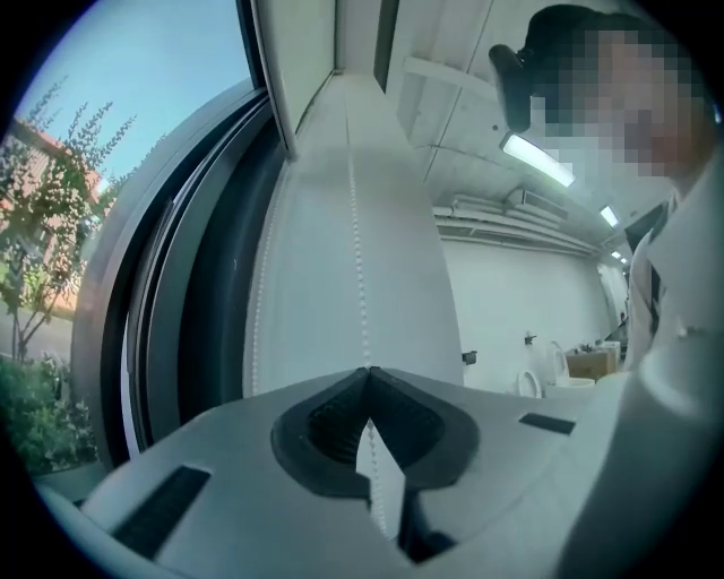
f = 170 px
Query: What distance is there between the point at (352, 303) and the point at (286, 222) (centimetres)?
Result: 13.1 centimetres.
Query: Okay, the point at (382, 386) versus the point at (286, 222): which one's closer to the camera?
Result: The point at (382, 386).
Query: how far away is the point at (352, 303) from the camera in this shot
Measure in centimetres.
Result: 17.1 centimetres.
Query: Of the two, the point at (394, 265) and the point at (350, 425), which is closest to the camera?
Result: The point at (350, 425).
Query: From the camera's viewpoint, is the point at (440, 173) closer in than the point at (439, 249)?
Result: No.
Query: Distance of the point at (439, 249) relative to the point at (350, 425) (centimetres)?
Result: 19.5 centimetres.
